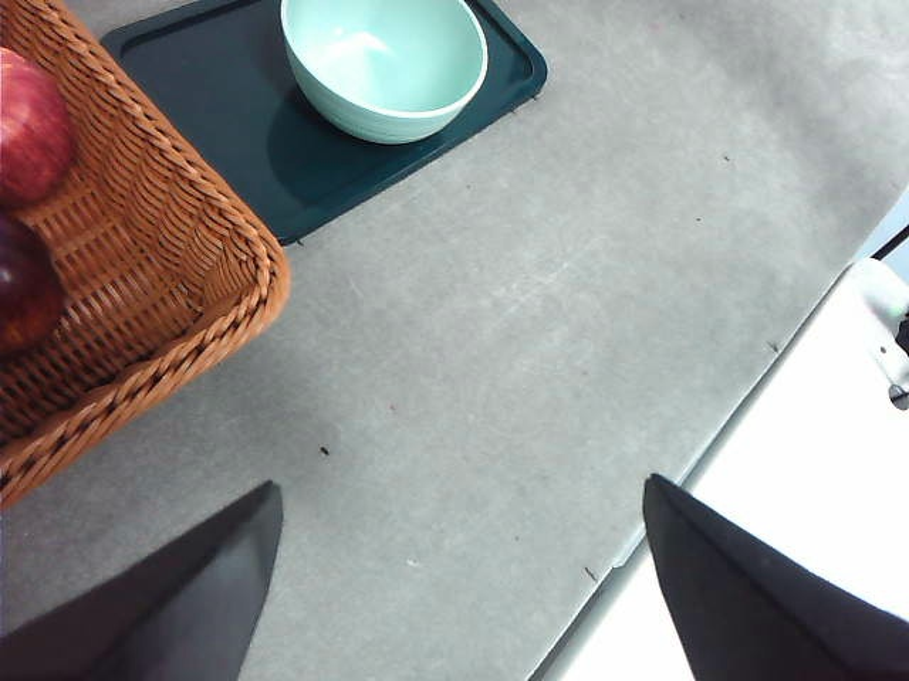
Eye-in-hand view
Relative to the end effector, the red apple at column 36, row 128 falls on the left.
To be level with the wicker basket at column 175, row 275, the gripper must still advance 22 centimetres.
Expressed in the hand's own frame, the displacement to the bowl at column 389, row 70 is 5 centimetres left, 9 centimetres up and 37 centimetres forward.
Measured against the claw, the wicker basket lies left.
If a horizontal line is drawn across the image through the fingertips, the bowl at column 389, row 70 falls above it.
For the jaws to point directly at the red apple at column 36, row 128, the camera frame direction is up.
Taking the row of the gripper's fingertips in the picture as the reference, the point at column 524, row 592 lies below it.
